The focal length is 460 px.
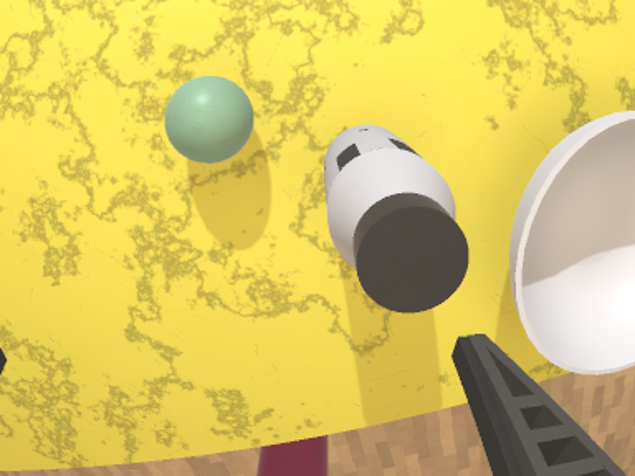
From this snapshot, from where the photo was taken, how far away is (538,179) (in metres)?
0.181

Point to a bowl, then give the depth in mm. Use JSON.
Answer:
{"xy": [617, 240], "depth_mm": 233}

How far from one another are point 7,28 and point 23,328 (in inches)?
7.50

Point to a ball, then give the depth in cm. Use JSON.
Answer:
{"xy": [209, 119], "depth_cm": 17.8}

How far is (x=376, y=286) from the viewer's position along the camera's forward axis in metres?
0.119

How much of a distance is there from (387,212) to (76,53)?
0.615 feet

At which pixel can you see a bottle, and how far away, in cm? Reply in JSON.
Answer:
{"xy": [399, 227], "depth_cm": 11.4}

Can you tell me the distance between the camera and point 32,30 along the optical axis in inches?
7.68

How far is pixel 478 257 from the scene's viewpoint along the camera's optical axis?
24.2 cm

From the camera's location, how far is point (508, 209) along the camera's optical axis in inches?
9.15

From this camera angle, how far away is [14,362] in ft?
0.887

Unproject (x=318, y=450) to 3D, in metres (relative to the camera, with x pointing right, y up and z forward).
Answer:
(0.004, -0.258, 0.521)

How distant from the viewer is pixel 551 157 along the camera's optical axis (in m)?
0.179

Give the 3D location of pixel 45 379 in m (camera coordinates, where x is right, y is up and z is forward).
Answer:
(-0.192, -0.097, 0.275)

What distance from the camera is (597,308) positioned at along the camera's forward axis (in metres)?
0.235
